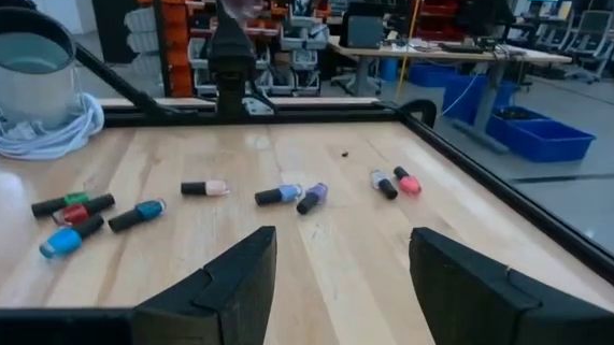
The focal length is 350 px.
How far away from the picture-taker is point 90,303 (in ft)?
0.954

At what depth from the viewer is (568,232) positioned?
0.405 m

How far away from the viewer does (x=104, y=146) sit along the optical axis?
1.841ft

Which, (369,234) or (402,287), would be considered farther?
(369,234)

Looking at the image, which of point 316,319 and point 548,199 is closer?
point 316,319

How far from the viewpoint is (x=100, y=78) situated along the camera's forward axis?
2.076 feet

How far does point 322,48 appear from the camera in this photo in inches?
84.96

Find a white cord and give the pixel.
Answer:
(36, 129)

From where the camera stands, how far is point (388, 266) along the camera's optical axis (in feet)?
1.171

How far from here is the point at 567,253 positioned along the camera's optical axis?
395mm

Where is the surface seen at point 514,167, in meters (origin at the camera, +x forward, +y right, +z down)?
(2.583, 1.547, -0.040)

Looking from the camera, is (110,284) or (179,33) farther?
(179,33)

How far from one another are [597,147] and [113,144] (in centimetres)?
381.1

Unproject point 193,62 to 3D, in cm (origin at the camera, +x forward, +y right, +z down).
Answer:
(216.1, -70.5, -67.7)

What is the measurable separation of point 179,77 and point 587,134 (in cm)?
316.8

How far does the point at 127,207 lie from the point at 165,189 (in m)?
0.055

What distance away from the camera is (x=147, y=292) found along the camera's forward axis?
305 mm

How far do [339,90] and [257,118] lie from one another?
294.6cm
